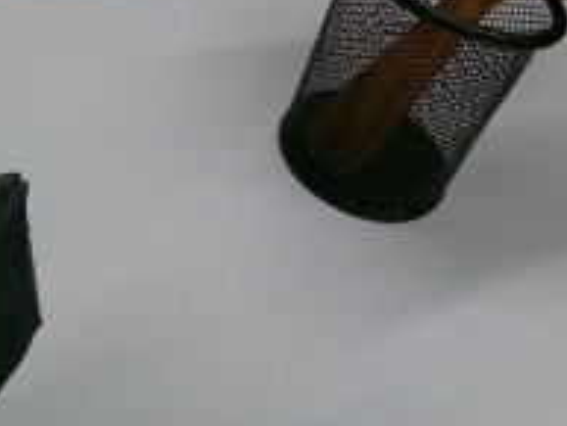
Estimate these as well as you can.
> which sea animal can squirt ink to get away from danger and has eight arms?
an octopus
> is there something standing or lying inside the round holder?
yes, there's a brown stick-like thing in it.
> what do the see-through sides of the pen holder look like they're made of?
black metal mesh
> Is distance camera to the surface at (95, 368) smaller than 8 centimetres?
No.
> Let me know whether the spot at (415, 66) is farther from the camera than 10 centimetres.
Yes.
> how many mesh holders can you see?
there's just one mesh holder.
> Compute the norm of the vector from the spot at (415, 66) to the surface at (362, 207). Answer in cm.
The spot at (415, 66) and the surface at (362, 207) are 7.2 centimetres apart.
